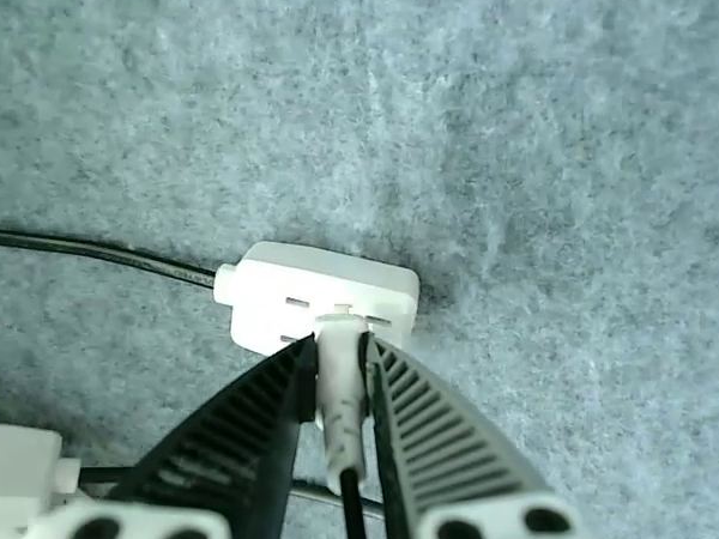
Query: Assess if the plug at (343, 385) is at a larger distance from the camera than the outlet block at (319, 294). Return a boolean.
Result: false
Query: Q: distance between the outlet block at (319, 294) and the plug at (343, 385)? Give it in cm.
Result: 3.3cm
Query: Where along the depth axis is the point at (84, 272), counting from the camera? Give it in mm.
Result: 182mm
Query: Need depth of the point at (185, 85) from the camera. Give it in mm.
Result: 152mm
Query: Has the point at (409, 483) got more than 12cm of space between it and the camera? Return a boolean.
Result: false
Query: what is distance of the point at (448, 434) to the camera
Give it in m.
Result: 0.096m
